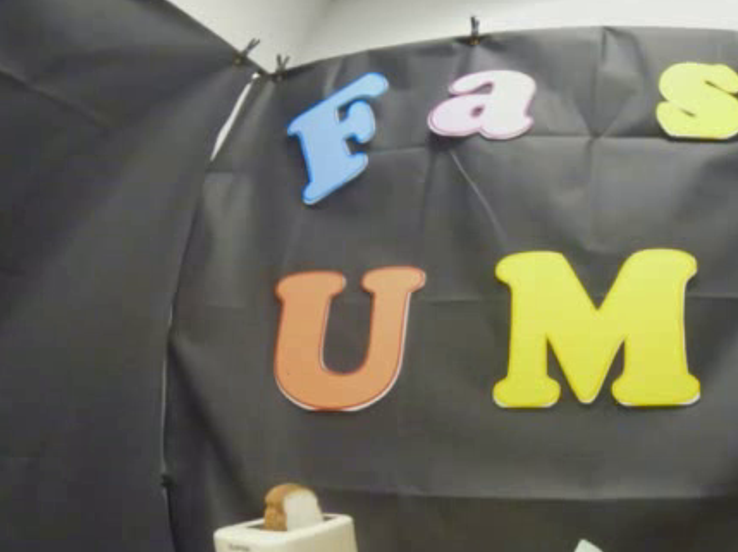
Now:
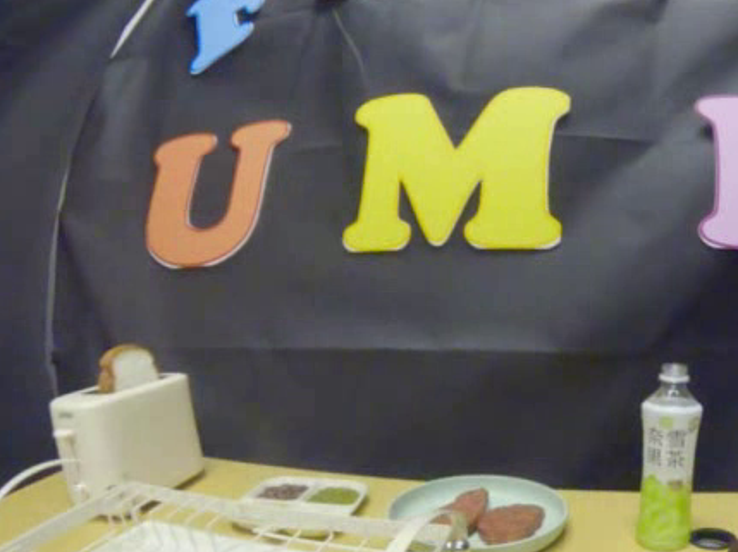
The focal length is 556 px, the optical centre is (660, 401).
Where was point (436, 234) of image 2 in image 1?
[584, 392]
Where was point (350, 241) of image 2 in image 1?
[500, 396]
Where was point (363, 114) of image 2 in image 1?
[502, 269]
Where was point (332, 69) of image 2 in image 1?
[461, 217]
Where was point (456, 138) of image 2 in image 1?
[596, 299]
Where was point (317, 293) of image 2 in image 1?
[468, 444]
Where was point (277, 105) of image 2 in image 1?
[407, 250]
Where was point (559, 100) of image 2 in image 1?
[687, 263]
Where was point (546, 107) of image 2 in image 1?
[675, 270]
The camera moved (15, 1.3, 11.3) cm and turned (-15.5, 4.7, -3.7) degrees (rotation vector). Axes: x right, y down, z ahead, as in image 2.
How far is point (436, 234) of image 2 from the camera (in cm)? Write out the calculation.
Same point in image 1: (584, 392)
Lens distortion: too large to triangulate
Estimated depth ≈ 74.9 cm
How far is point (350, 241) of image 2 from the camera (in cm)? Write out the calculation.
Same point in image 1: (500, 396)
Lens distortion: too large to triangulate
Estimated depth ≈ 72.4 cm
